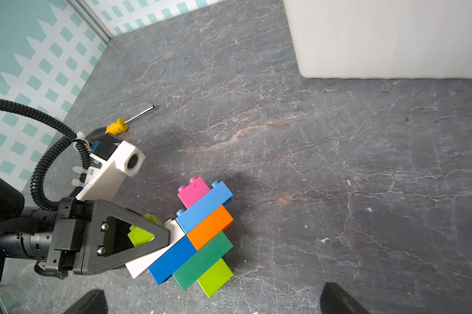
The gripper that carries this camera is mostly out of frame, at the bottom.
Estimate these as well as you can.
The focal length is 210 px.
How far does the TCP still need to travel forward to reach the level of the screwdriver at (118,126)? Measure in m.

0.375 metres.

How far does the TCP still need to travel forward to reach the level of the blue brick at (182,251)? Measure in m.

0.095 metres.

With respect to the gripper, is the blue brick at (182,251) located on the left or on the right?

Left.

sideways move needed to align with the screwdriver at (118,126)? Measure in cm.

18.6 centimetres to the left.

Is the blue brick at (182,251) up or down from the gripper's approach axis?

Down.

